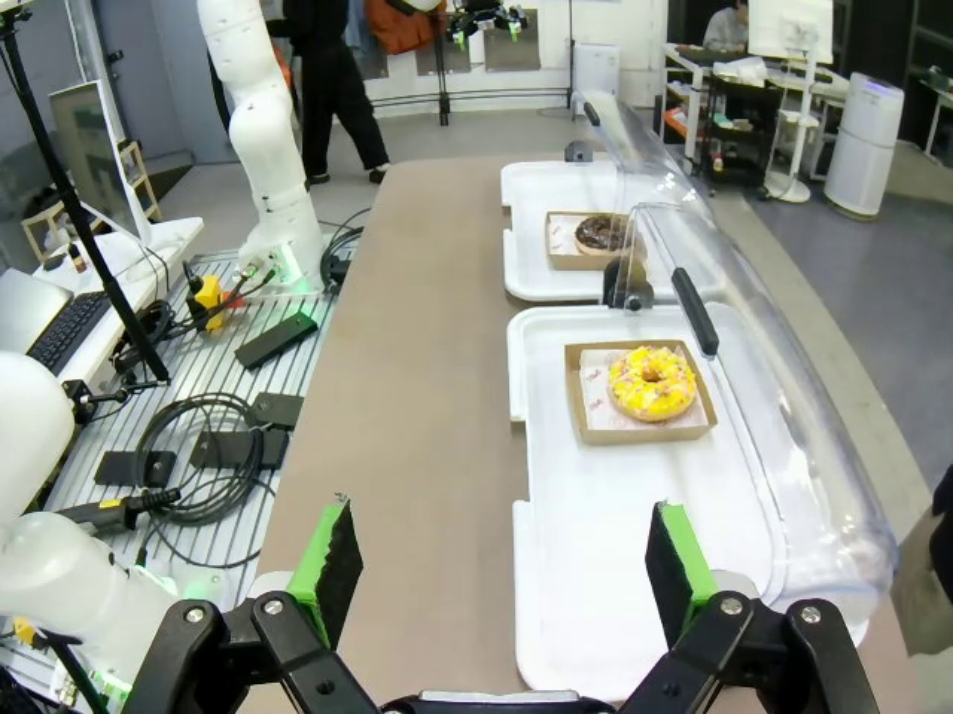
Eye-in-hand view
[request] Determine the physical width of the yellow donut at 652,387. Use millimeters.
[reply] About 94 millimeters
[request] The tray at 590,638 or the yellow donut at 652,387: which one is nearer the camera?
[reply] The tray
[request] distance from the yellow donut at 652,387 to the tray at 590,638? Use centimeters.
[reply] About 26.9 centimeters
